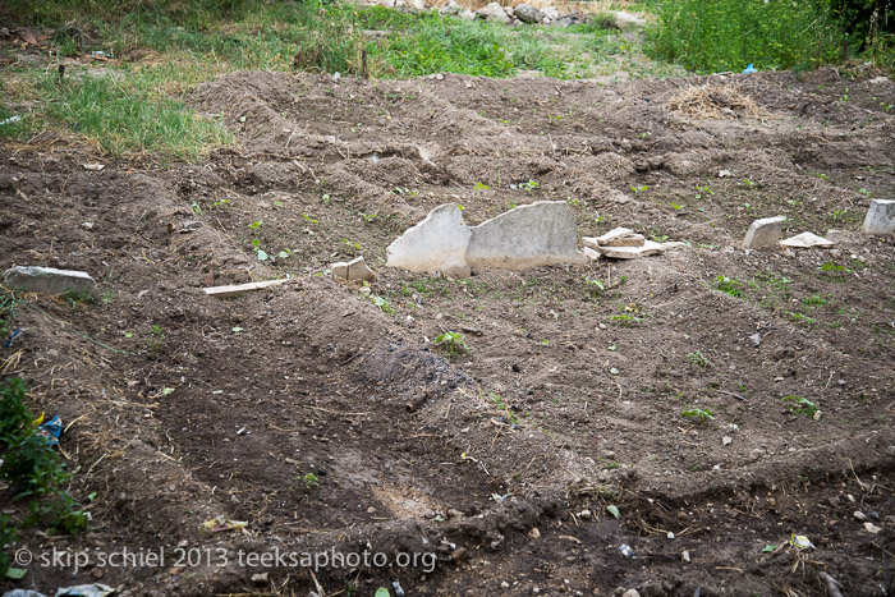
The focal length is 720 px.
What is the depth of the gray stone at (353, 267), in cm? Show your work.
Opposite edges: (331, 272), (373, 271)
Physical size ≈ 25.9 cm
Apparent size = √((373 - 331)² + (272 - 271)²) = 42 px
Depth = focal length × physical size / apparent size = 720 × 25.9 / 42 = 444.0 cm
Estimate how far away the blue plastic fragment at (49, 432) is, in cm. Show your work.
Opposite edges: (54, 416), (54, 445)
Physical size ≈ 11.2 cm
Apparent size = 445 - 416 = 29 px
Depth = focal length × physical size / apparent size = 720 × 11.2 / 29 = 278.1 cm
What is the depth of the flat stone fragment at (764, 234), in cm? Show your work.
Opposite edges: (743, 246), (785, 217)
Physical size ≈ 38.4 cm
Apparent size = √((785 - 743)² + (246 - 217)²) = 51 px
Depth = focal length × physical size / apparent size = 720 × 38.4 / 51 = 542.1 cm
